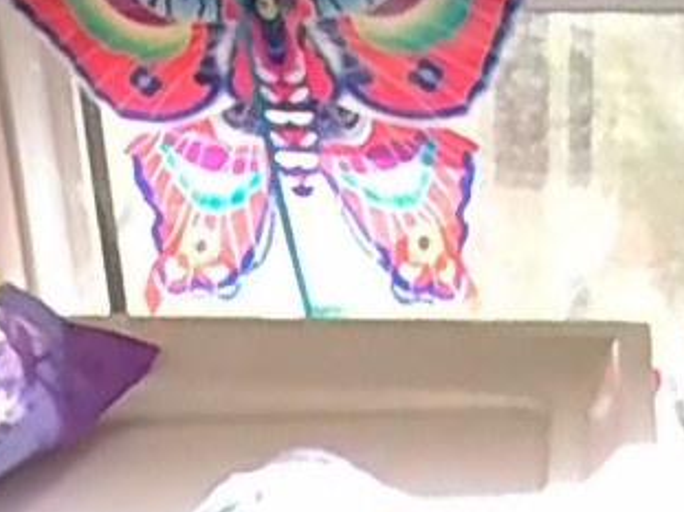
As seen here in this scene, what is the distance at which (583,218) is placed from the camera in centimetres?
96.6

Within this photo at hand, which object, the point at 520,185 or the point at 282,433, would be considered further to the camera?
the point at 520,185

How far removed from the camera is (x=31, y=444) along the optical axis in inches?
26.57

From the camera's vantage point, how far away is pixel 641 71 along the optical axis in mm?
869

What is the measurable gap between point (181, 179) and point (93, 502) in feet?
0.79

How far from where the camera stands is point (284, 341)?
0.75 meters

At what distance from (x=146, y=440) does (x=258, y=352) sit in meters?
0.07

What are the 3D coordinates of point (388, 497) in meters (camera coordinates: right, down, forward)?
(0.018, 0.094, 0.578)

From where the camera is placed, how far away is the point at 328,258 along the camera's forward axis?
0.88 meters

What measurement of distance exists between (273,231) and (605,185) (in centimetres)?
21.7

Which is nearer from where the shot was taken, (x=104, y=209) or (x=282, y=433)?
(x=282, y=433)

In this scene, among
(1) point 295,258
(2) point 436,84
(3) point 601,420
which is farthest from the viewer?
(1) point 295,258

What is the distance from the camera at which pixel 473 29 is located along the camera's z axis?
78.4cm

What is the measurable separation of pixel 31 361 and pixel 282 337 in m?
0.13

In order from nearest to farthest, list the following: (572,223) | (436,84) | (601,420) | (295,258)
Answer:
(601,420)
(436,84)
(295,258)
(572,223)

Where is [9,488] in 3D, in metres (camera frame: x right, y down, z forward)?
(-0.151, 0.106, 0.693)

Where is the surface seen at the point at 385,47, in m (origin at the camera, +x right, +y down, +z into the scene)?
(0.024, -0.114, 0.804)

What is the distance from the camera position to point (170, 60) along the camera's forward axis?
83.2 cm

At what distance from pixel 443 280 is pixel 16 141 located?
10.34 inches

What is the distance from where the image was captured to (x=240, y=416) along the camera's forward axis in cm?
73.2

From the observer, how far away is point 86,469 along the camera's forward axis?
713mm

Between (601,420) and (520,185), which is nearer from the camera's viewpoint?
(601,420)

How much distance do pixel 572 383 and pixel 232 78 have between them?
0.899ft
